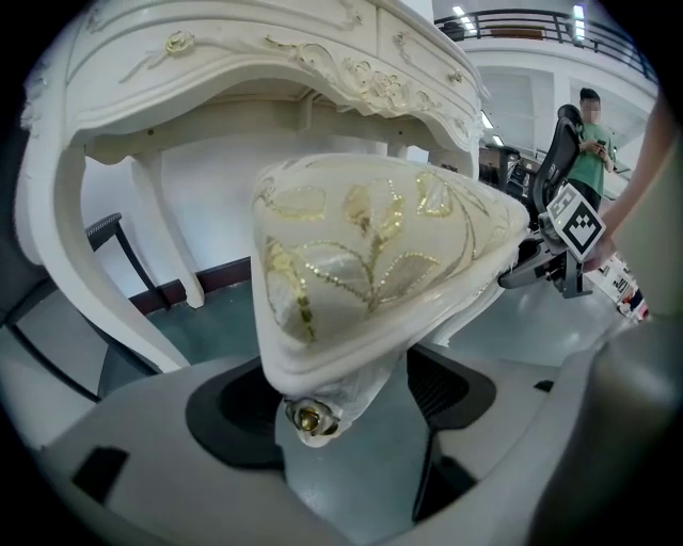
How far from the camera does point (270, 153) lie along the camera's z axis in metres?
0.420

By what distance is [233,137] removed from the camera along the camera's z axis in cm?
32.5

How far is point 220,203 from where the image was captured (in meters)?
0.438

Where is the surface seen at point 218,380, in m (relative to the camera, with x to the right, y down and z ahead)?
(-0.063, 0.056, 0.061)

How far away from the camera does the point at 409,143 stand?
20.45 inches

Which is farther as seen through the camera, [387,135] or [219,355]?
[387,135]

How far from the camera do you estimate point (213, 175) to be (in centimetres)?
37.5

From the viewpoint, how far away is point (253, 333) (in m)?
0.486

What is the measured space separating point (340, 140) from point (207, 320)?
33.28 inches

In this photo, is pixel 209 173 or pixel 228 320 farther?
pixel 228 320

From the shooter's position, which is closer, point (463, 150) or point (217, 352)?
point (463, 150)

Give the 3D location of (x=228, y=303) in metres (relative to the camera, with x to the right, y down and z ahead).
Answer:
(-0.451, 0.127, 0.558)

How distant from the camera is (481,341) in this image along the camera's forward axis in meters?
0.470

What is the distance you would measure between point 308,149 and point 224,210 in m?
0.358

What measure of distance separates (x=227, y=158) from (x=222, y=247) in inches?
12.64

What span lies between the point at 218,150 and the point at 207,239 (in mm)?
305

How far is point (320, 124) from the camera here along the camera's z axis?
408 mm

